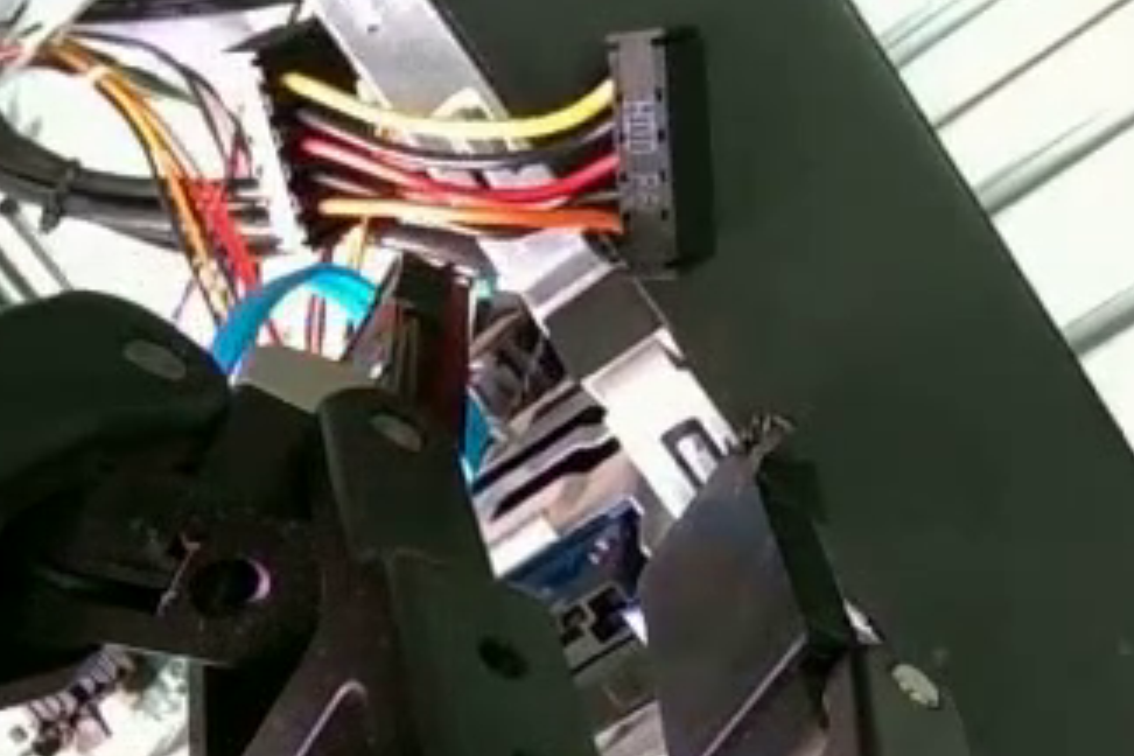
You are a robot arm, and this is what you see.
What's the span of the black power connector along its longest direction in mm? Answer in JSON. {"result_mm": 24}
